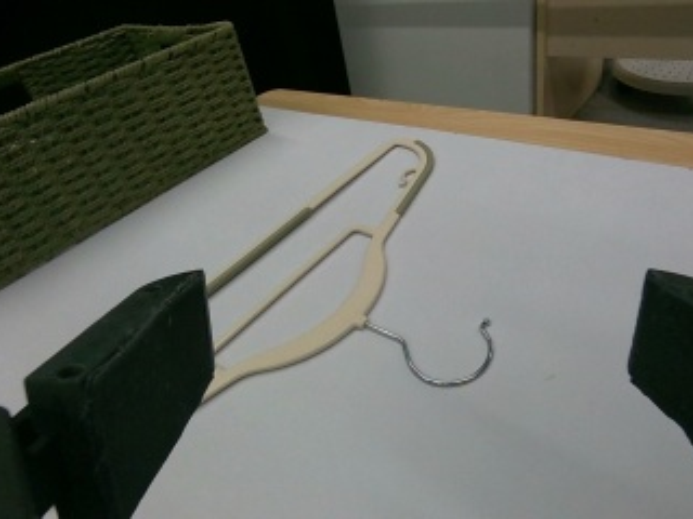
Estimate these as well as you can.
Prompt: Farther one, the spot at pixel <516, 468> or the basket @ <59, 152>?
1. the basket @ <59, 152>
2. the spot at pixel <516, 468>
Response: 1. the basket @ <59, 152>

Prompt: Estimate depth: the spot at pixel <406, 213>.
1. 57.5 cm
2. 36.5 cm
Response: 2. 36.5 cm

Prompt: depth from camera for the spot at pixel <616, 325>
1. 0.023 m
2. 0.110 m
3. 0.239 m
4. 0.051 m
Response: 3. 0.239 m

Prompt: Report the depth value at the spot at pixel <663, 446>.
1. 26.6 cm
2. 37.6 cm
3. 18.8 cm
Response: 3. 18.8 cm

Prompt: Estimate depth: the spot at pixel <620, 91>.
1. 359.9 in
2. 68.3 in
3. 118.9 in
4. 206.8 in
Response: 2. 68.3 in

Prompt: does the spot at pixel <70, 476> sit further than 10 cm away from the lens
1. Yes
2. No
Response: 2. No

